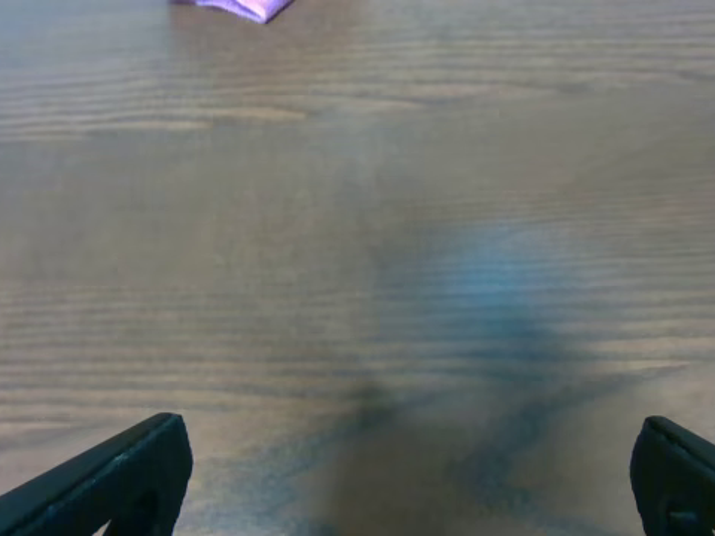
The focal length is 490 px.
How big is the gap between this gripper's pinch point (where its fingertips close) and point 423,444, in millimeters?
109

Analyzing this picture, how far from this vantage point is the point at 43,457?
8.42 inches

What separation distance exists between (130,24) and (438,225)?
0.298m

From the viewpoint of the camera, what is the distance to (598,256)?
0.229 meters

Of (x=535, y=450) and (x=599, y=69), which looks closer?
(x=535, y=450)

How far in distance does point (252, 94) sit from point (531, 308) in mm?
223

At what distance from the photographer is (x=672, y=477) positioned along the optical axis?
76 mm

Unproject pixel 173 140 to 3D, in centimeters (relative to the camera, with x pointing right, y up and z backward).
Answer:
(-11.1, 7.8, -30.6)

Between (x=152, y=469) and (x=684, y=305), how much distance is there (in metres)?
0.225

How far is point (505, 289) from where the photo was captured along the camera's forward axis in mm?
226

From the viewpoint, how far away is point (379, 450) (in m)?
0.196

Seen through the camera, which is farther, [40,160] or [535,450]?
[40,160]

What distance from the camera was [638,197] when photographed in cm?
24.4

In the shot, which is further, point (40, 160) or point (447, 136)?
point (40, 160)

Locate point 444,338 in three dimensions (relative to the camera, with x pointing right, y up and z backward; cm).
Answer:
(4.0, -3.2, -21.7)

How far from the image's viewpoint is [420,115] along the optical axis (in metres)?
0.294

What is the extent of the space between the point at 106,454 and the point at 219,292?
0.557 ft

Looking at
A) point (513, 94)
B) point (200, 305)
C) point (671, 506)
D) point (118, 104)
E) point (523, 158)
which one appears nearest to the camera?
point (671, 506)

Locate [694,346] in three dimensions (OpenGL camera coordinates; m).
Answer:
(0.150, -0.035, -0.200)

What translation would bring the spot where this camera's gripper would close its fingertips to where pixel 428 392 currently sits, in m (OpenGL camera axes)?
(0.022, -0.020, -0.111)

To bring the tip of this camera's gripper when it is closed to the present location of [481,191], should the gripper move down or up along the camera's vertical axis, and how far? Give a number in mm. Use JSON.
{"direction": "up", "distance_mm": 76}

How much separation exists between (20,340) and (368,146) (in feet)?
0.660

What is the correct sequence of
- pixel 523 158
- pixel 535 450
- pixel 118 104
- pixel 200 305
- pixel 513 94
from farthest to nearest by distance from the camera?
pixel 118 104 → pixel 513 94 → pixel 523 158 → pixel 200 305 → pixel 535 450

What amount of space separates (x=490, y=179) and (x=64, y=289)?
228 mm

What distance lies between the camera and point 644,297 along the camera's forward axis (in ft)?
0.704

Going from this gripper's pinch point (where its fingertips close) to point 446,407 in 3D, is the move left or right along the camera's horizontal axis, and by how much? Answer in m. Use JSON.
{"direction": "right", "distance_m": 0.029}

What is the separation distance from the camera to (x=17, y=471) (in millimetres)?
212
